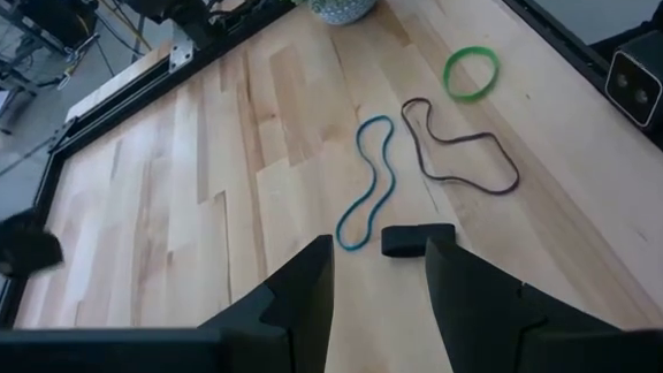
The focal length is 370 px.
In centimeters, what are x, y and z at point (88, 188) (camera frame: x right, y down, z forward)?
(-38.3, 0.3, 59.8)

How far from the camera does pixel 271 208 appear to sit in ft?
1.275

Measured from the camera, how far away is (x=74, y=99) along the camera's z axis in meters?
3.287

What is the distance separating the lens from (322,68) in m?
0.464

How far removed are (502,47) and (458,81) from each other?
5.1cm

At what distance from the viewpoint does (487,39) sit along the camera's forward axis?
1.181ft

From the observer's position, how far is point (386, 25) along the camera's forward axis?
445mm

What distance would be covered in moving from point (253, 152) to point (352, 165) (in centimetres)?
14.1

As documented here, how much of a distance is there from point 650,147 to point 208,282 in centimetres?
38.9

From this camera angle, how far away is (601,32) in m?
0.313

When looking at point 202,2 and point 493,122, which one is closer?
point 493,122

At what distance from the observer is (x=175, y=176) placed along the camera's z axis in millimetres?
500

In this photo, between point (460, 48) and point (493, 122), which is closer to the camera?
point (493, 122)

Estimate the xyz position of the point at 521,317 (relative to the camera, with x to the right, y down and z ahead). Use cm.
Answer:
(3.1, 2.2, 6.0)

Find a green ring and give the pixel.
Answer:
(472, 73)

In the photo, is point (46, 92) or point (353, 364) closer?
point (353, 364)

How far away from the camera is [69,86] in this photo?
3.476 metres

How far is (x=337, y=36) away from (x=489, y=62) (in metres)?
0.211
